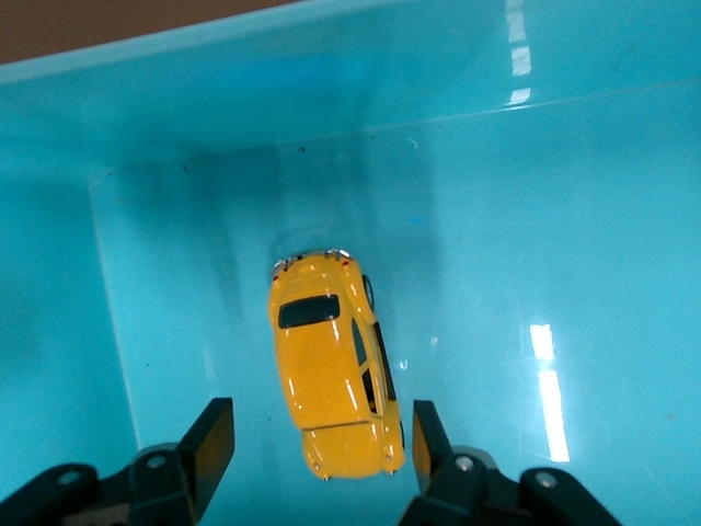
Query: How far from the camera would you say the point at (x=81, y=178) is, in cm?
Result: 20.9 centimetres
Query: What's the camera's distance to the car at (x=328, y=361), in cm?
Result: 16.5 centimetres
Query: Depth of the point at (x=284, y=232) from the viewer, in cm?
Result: 20.2 centimetres
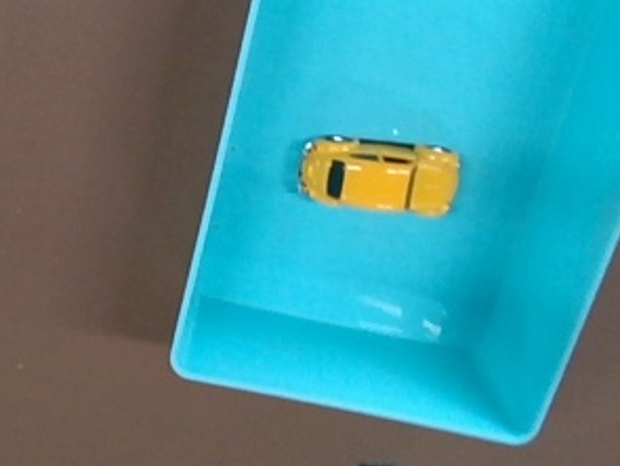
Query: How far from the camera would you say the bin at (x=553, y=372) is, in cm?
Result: 53.3 centimetres
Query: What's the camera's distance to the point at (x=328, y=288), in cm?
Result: 61.2 centimetres
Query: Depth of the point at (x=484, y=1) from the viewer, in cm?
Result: 54.7 centimetres
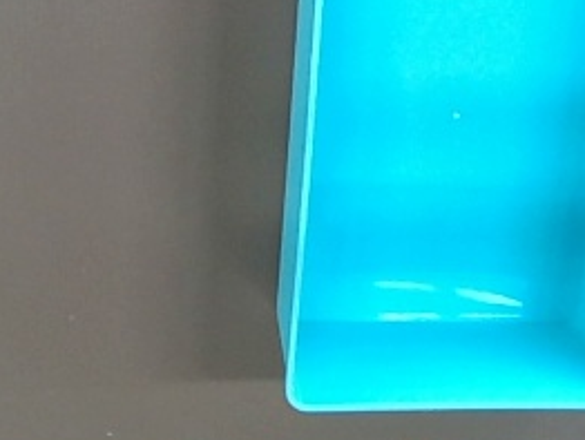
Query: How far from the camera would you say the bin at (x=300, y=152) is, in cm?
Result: 51.3 centimetres
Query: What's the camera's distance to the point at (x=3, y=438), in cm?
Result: 61.5 centimetres
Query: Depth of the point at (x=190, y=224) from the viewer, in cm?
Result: 58.6 centimetres
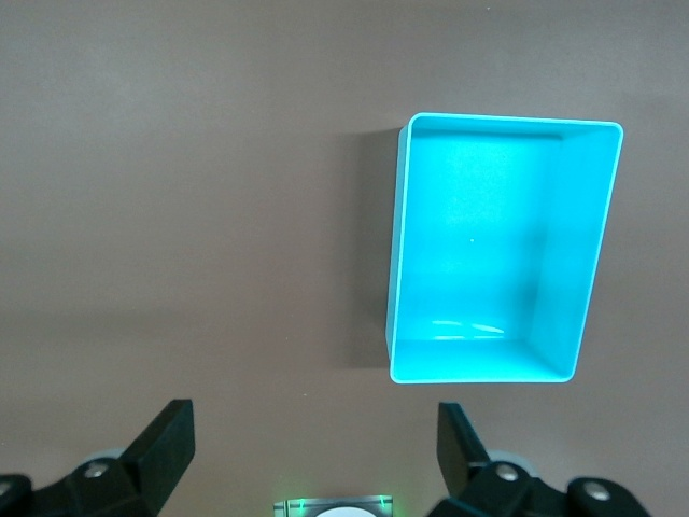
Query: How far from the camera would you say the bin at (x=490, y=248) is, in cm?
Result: 58.5 centimetres
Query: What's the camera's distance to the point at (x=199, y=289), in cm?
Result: 57.3 centimetres
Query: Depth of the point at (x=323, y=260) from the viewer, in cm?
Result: 57.4 centimetres
